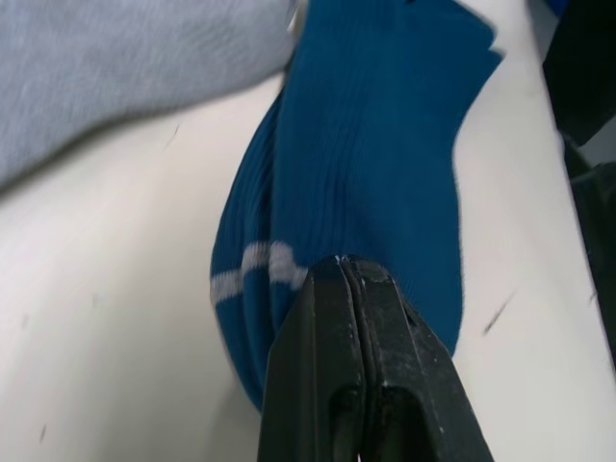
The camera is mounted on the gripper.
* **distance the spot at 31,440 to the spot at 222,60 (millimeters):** 143
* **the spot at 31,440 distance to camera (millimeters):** 93
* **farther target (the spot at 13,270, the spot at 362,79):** spot at 362,79
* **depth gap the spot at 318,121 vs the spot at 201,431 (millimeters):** 30
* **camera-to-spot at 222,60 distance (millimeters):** 157
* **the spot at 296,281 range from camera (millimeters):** 90
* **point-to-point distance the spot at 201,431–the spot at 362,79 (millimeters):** 132
